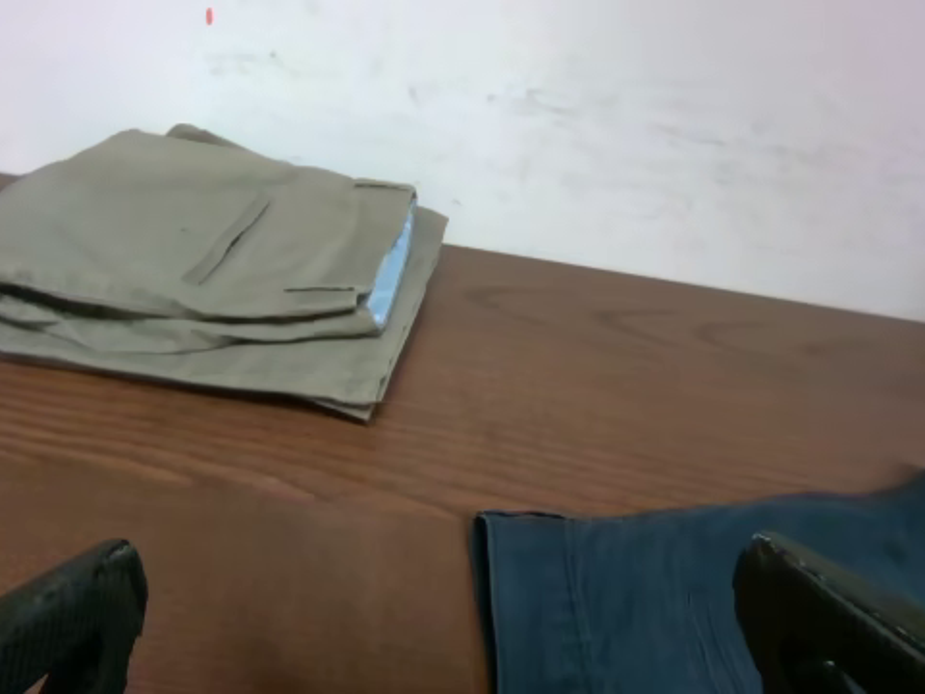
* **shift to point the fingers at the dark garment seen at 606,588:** Right by 3.0 inches, then down by 6.2 inches
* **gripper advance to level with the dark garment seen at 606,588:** 5.6 inches
